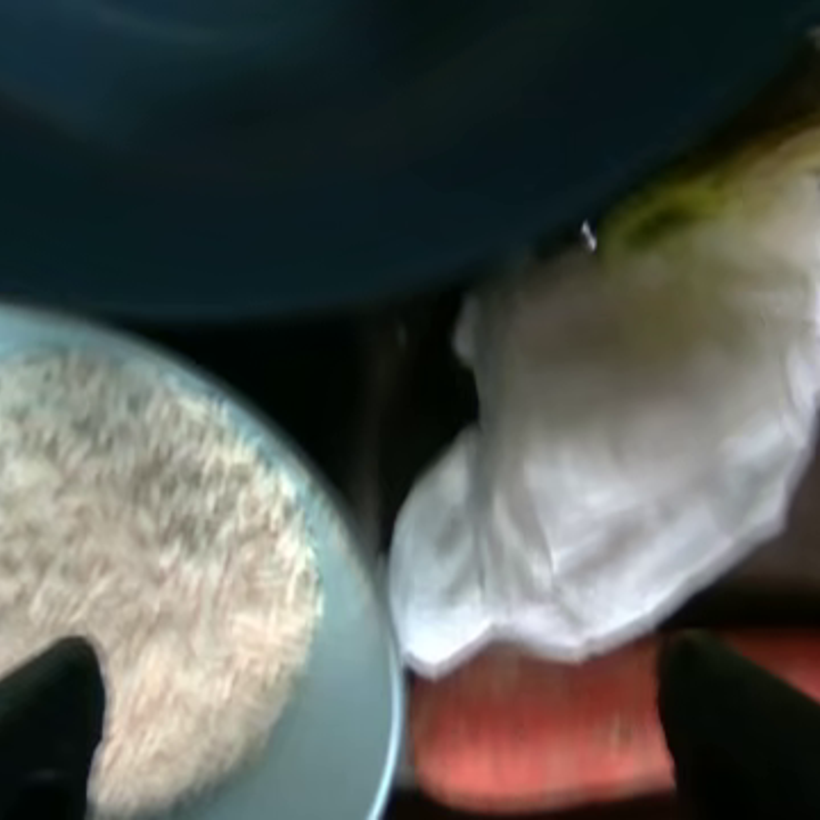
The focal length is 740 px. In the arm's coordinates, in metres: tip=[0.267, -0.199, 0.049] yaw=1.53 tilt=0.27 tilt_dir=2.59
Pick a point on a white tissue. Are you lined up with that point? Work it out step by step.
White tissue: at (663, 365)
Spot straight below the gripper: (348, 551)
Offset right in the image ≈ 0.053 m
Offset up in the image ≈ 0.035 m
Image right, in the arm's axes = (cos(yaw), sin(yaw)) = (cos(1.53), sin(1.53)) = (0.041, 0.999)
Image up, in the arm's axes = (-sin(yaw), cos(yaw)) = (-0.999, 0.041)
Move = offset right * image right + offset up * image up = 0.053 * (0.041, 0.999) + 0.035 * (-0.999, 0.041) = (-0.033, 0.054) m
Target = tip + move = (0.267, -0.199) + (-0.033, 0.054) = (0.234, -0.145) m
Distance to move = sqrt((-0.033)^2 + 0.054^2) = 0.063 m
Lined up (within 0.02 m)? 0.063 >= 0.02, so no
